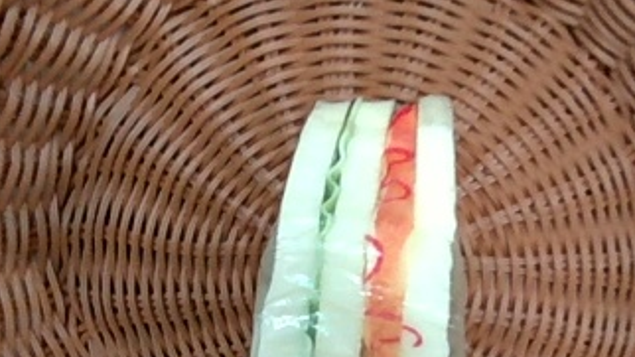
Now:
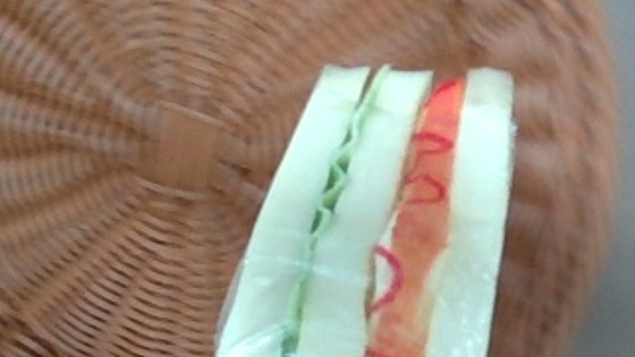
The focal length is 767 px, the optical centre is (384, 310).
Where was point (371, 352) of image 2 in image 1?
moved
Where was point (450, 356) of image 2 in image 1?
moved
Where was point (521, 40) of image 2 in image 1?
out of view
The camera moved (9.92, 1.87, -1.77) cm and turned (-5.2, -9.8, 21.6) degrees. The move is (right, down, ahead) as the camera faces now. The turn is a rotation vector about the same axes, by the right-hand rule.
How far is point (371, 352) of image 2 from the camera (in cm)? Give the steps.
Same point in image 1: it moved, so can't triangulate
Estimated depth ≈ 13.4 cm
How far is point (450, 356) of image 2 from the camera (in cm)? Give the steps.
Same point in image 1: it moved, so can't triangulate
Estimated depth ≈ 13.6 cm
